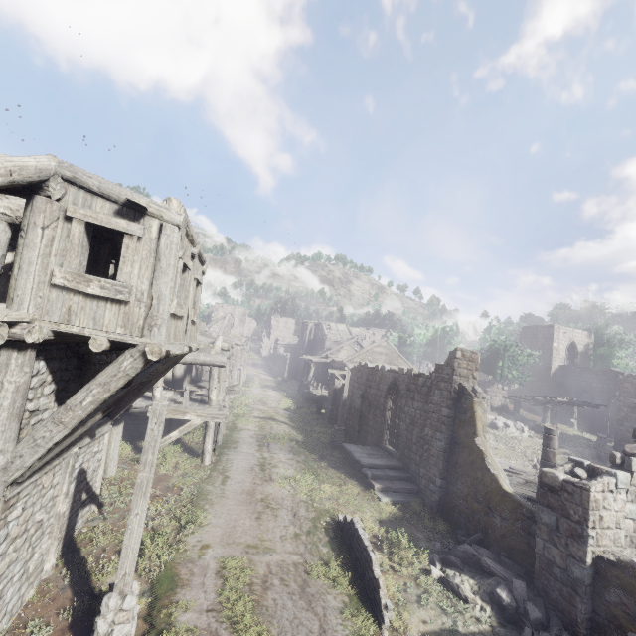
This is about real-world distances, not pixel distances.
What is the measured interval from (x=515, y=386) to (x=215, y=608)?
42452 mm

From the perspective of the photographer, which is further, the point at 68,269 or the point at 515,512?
the point at 515,512

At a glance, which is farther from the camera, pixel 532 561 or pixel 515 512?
pixel 515 512

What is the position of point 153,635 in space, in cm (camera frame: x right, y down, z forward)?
(-332, 642, 643)

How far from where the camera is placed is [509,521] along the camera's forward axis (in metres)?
10.3

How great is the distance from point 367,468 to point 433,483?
328cm

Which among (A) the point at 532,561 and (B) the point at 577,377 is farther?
(B) the point at 577,377

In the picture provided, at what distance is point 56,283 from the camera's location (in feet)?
19.1

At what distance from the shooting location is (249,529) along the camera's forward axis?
10.0m

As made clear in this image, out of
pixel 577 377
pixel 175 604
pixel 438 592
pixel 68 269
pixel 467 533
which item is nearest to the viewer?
pixel 68 269

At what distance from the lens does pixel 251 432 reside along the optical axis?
19.5 m

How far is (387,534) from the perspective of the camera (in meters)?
11.3

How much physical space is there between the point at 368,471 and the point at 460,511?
4216mm

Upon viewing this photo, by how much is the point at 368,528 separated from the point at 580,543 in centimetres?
605

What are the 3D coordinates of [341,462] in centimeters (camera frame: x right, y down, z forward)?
(125, 774, 1703)

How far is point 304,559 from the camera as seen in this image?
357 inches

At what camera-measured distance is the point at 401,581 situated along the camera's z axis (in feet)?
29.9

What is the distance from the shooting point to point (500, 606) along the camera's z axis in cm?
845

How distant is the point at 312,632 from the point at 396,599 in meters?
2.66

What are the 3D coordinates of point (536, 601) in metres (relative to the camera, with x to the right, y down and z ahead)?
(5.93, 7.71, 8.64)

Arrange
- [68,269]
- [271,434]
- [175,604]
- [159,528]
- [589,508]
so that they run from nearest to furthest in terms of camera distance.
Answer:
[68,269] → [175,604] → [589,508] → [159,528] → [271,434]

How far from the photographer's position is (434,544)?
11109 mm

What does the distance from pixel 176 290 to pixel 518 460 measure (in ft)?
77.3
